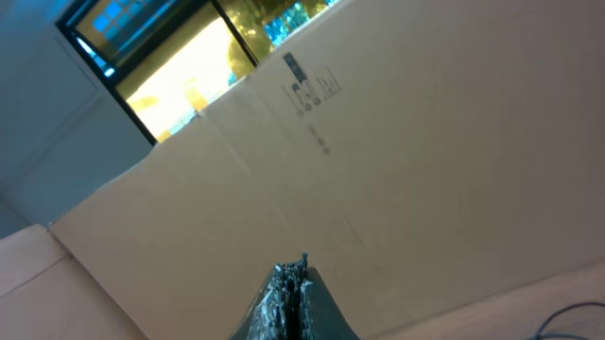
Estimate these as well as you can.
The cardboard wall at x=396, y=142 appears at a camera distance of 0.668 m.
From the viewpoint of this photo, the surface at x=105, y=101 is 2.934 m away.
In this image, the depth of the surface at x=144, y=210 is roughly 0.885 m.
